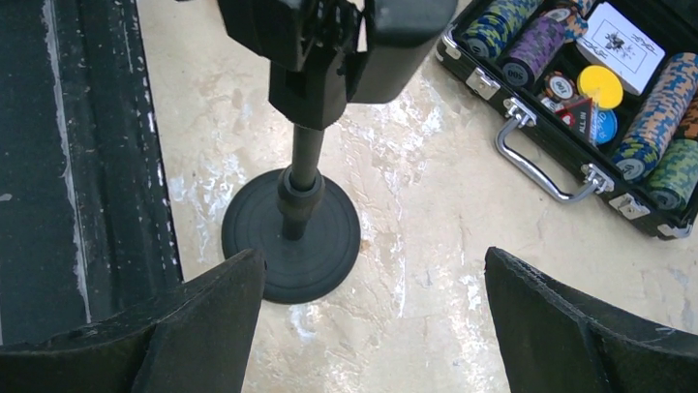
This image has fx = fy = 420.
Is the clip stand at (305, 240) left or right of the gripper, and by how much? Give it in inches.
2.1 inches to the left

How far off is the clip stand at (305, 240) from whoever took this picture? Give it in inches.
12.9 inches

